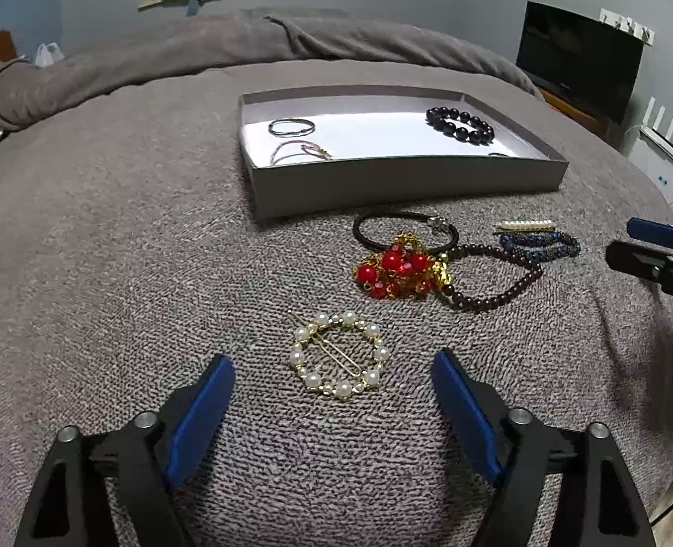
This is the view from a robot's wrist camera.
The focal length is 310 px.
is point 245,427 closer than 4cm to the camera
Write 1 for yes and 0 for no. 0
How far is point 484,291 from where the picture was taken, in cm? 15.0cm
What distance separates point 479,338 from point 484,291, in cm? 3.2cm
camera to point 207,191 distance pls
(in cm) 21.1cm
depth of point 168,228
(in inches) 7.1in
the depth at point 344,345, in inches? 5.0in
